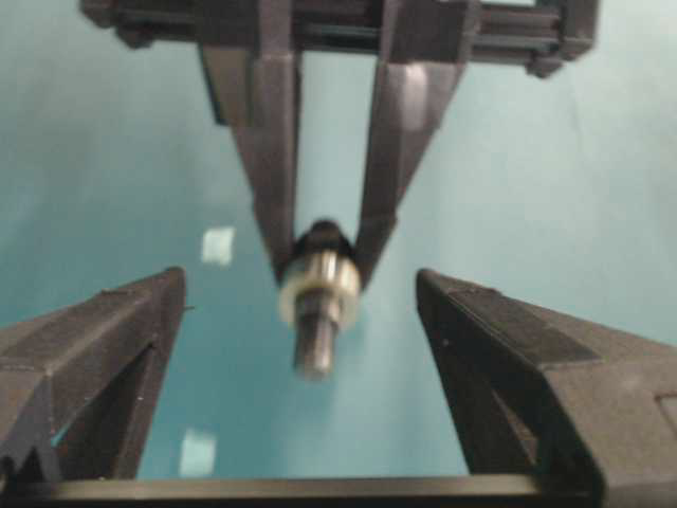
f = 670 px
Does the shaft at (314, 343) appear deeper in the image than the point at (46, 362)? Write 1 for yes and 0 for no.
1
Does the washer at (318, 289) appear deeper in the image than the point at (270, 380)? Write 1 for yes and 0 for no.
0
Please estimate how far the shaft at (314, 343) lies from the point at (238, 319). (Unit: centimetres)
roughly 10 cm
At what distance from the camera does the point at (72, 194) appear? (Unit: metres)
roughly 0.29 m
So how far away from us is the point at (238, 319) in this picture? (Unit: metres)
roughly 0.28 m
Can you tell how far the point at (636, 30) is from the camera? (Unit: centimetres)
roughly 40 cm
